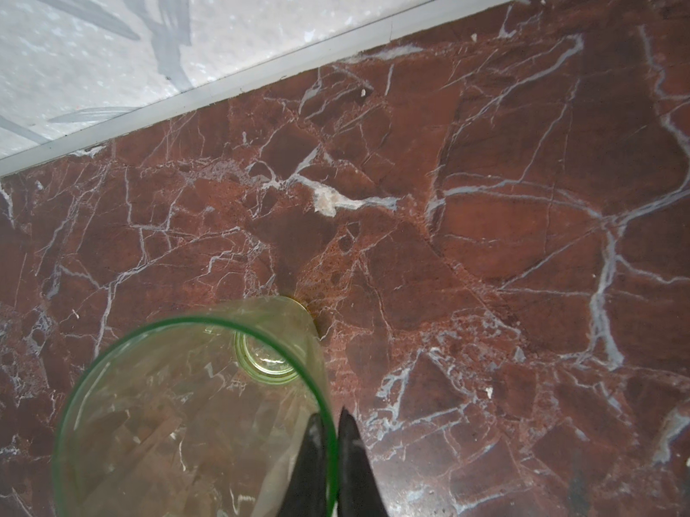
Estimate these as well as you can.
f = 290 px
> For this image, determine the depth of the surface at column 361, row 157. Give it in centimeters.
Estimated at 22.1 centimeters.
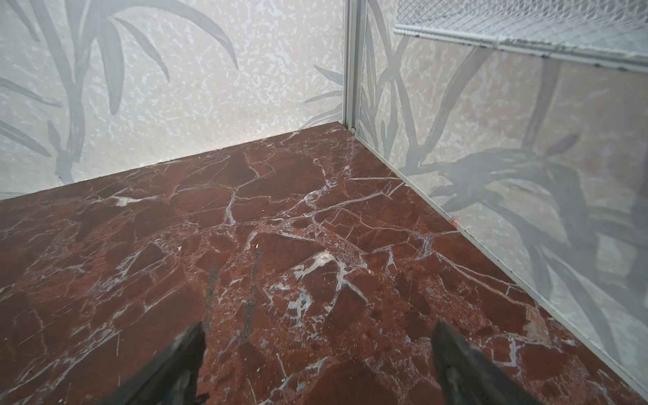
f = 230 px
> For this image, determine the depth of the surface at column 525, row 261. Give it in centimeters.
Estimated at 27.9 centimeters.
